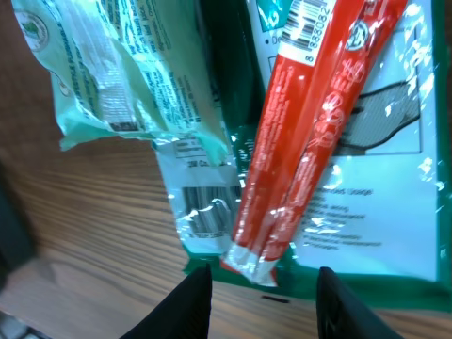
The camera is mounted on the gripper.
[request] Swinging the camera left or right would put the green package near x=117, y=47 farther from the centre of view. Which is it?
[reply] right
[request] Should a person facing the camera turn right to look at the green package?
[reply] yes
[request] If you ran a tape measure from the lens to each object, which of the barcode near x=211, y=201 or the green package would give the larger reading?
[reply] the barcode
[request] Cropping slivers off the image's lower edge, which object is lost sooner, the green package or the barcode?
[reply] the barcode
[request] If this were one lens of a stereo pair, which would show the smaller disparity between left and right images: the barcode or the green package?
[reply] the barcode
